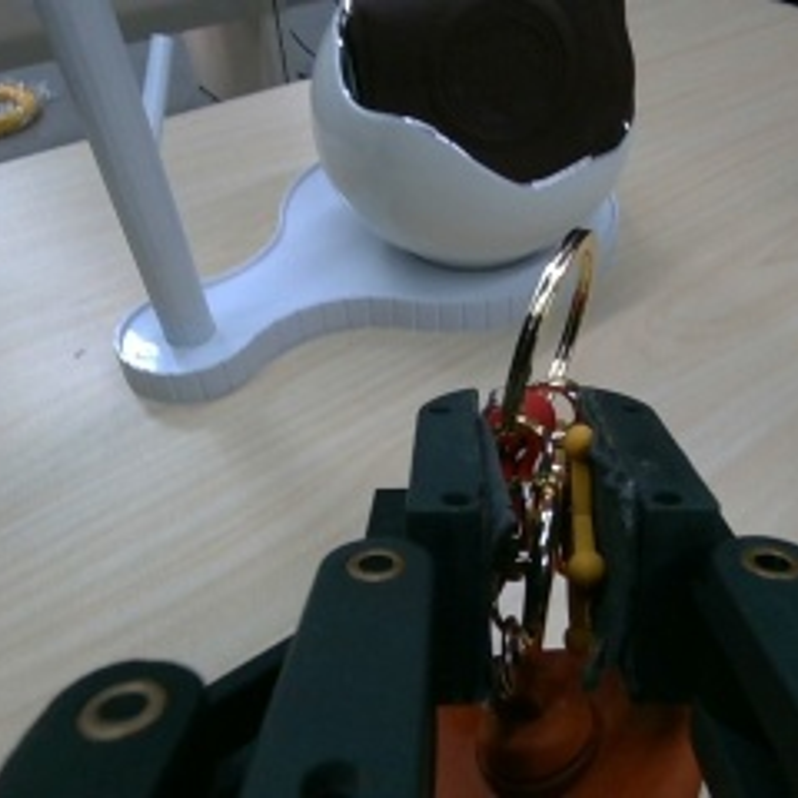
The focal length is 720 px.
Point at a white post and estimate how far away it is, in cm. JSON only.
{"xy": [108, 114], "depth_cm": 22.0}
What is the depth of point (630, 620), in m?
0.082
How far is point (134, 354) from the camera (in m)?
0.282
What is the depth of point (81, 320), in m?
0.316
